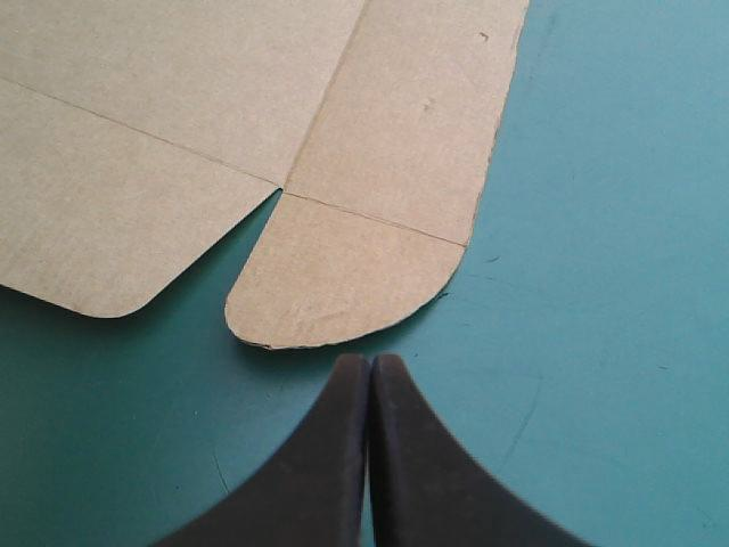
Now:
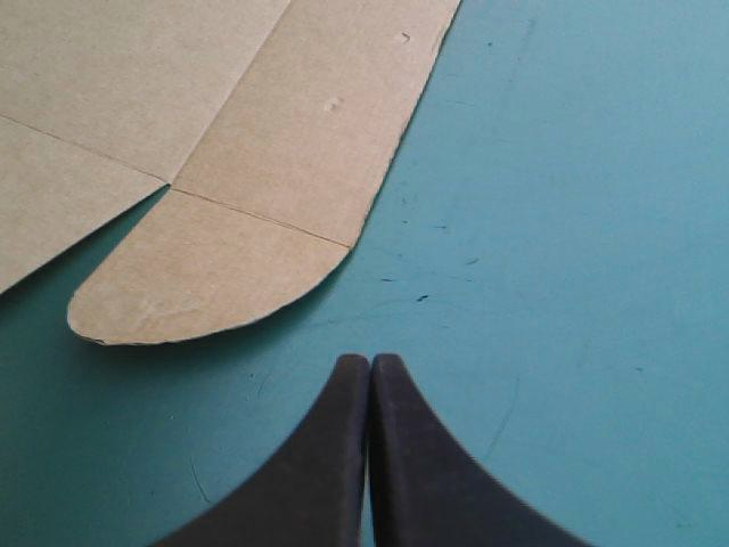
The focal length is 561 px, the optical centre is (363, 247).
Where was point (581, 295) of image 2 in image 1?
[604, 293]
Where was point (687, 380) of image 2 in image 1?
[712, 379]
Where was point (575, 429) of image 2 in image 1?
[598, 427]
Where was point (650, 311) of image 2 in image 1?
[675, 310]
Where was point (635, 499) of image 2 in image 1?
[659, 498]
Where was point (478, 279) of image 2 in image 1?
[500, 277]
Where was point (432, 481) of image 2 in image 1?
on the gripper
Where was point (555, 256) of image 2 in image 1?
[577, 254]
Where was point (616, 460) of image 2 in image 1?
[640, 460]
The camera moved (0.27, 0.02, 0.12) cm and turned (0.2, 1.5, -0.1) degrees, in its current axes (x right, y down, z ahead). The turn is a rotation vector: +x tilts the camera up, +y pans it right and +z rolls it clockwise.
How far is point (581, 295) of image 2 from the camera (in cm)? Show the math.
Match in image 1: (604, 293)
Lens distortion: small
With the camera's turn undone = (604, 293) rotated by (-0.2, -1.5, 0.1) degrees = (587, 295)
Parallax in x = 587 - 581 = 6 px, too small to triangulate
Depth by eye ~ 27.0 cm
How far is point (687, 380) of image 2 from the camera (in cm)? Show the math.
Match in image 1: (712, 379)
Lens distortion: small
With the camera's turn undone = (712, 379) rotated by (-0.2, -1.5, 0.1) degrees = (692, 380)
Parallax in x = 692 - 687 = 5 px, too small to triangulate
Depth by eye ~ 25.4 cm
